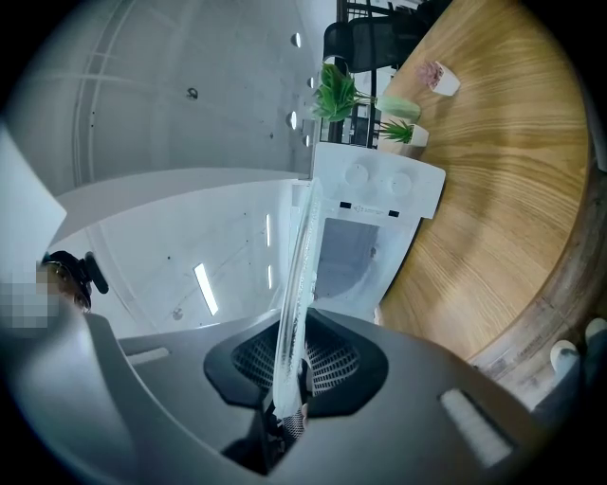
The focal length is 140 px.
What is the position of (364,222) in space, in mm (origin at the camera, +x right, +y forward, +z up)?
(128, 283, 36)

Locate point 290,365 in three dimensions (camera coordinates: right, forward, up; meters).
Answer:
(-0.008, 0.077, -0.084)

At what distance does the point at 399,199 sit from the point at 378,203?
0.038m

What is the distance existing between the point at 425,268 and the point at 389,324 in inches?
7.63

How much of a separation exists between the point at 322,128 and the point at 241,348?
646.6cm

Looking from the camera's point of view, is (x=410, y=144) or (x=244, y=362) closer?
(x=244, y=362)

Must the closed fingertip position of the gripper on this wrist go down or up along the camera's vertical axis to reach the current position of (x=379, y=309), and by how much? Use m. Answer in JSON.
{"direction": "down", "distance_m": 0.171}

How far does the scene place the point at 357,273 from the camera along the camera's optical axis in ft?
1.842

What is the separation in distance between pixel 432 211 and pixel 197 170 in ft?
5.196

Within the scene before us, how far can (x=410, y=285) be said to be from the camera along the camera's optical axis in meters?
0.281

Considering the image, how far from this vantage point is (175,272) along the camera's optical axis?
2114 millimetres

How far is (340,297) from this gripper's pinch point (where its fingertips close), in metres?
0.401

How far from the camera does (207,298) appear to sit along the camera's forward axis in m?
2.210

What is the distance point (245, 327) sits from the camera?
0.231ft

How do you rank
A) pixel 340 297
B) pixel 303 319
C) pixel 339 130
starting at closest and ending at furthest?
pixel 303 319, pixel 340 297, pixel 339 130

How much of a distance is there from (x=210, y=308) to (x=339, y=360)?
10.199ft

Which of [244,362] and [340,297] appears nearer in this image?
[244,362]

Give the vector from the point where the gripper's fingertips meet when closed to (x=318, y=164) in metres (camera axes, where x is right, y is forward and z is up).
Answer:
(0.031, 0.110, 0.175)

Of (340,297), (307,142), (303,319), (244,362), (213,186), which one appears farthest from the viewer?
(307,142)

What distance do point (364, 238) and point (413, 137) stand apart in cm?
38.4

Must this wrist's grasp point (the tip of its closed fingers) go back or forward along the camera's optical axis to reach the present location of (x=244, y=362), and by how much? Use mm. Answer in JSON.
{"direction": "back", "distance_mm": 46}

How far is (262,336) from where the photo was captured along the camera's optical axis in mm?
73

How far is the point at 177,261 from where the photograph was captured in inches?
84.37

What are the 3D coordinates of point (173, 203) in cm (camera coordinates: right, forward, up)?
(-222.3, 190.9, 62.2)

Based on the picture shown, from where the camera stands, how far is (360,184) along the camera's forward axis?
0.208 metres

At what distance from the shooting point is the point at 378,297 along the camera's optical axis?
1.213 feet

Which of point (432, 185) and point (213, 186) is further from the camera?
point (213, 186)
